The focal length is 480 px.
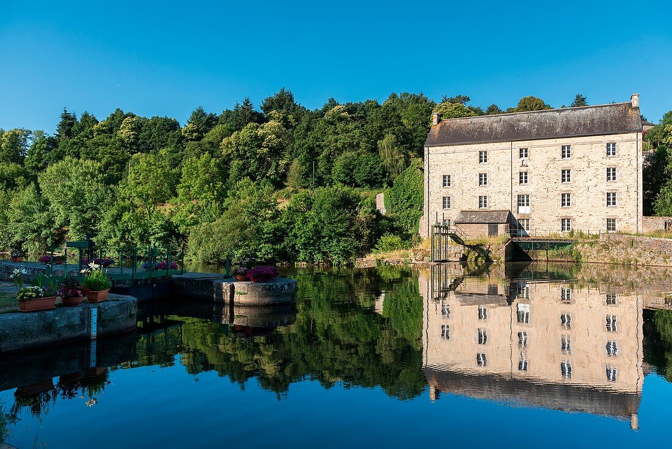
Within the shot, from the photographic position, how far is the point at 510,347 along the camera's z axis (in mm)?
11555

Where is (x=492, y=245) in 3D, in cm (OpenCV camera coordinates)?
(1138, 154, 3509)

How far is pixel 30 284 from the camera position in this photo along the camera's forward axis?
1991 centimetres

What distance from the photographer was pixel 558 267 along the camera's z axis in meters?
31.2

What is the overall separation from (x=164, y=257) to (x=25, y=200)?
19.6 m

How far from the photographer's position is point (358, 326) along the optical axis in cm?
1415

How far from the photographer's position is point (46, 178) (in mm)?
46250

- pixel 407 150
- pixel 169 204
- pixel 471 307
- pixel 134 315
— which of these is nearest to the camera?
pixel 134 315

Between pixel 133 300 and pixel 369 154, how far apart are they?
134ft

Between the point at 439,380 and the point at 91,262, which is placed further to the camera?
the point at 91,262

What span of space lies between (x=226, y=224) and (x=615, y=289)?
81.6ft

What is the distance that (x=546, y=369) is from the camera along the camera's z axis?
9867 millimetres

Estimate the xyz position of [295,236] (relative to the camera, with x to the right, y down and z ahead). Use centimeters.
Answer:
(-311, 93, 3738)

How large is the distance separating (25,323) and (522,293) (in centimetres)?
1700

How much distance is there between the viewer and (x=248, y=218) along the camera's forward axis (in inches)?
1449

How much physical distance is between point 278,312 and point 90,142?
6633 centimetres

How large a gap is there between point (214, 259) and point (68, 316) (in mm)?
23920

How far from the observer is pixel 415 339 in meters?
12.5

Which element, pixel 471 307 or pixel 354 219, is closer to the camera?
pixel 471 307

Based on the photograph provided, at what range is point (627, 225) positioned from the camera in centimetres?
3581

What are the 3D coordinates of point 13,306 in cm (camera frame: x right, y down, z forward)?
(-814, 208, 1216)

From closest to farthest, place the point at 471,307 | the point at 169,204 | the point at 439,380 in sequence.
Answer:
1. the point at 439,380
2. the point at 471,307
3. the point at 169,204

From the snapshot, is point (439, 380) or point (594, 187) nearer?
point (439, 380)
